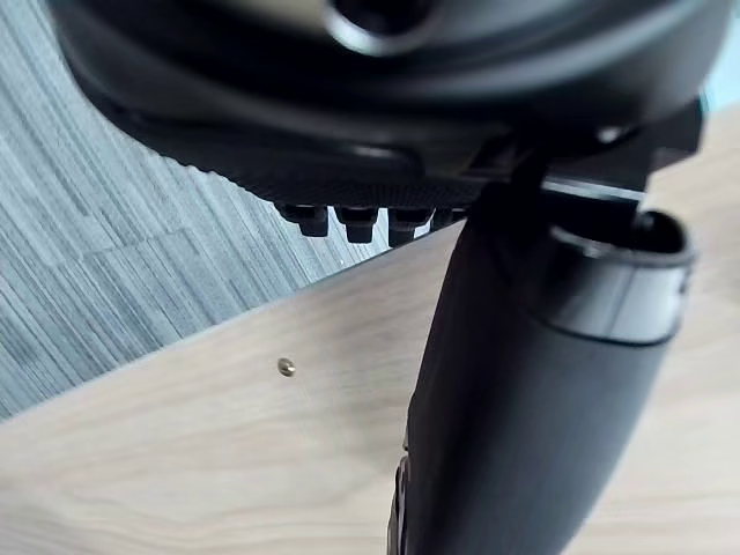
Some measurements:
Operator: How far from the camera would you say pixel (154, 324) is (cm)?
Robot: 71.9 centimeters
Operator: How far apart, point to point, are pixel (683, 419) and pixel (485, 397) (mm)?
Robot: 100 millimeters
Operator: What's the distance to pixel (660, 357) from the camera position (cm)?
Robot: 4.4 centimeters
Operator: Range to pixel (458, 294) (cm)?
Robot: 5.5 centimeters
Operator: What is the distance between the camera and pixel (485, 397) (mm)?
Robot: 48 millimeters
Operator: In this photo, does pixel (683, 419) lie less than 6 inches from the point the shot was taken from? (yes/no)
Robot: yes
